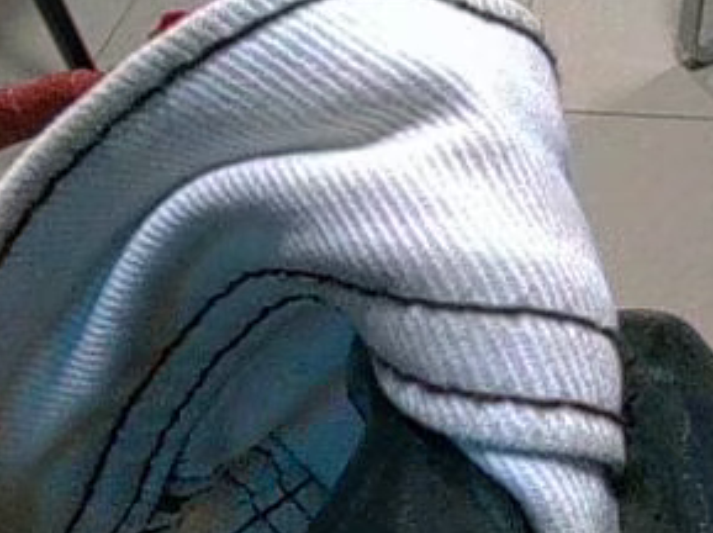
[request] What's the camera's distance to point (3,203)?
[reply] around 7.0 centimeters
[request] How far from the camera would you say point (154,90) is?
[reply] around 6.8 centimeters
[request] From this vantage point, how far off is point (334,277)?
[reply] around 6.9 centimeters
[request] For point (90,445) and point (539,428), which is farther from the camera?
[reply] point (90,445)
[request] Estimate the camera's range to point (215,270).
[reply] around 7.7 centimeters
